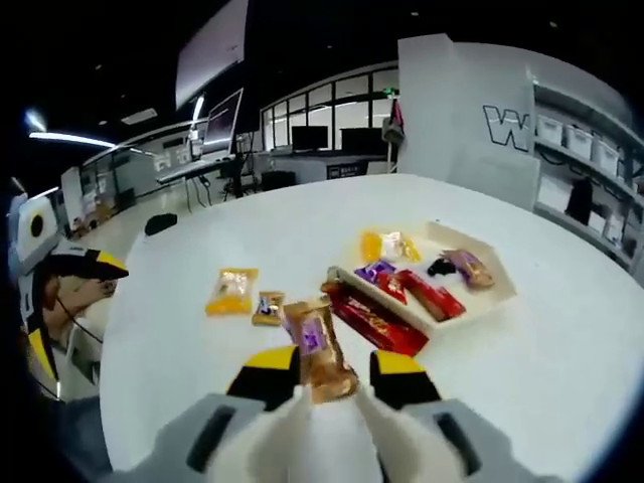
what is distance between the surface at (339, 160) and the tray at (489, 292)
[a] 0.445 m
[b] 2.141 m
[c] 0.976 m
[b]
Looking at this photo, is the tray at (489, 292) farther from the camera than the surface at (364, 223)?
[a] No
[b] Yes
[a]
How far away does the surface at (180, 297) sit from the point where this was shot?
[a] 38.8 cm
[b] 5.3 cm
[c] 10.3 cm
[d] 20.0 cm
[d]
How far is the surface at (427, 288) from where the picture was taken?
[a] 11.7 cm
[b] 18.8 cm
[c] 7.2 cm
[b]
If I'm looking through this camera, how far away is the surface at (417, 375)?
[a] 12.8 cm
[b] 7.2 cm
[b]
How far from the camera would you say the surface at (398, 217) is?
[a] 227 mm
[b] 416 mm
[b]
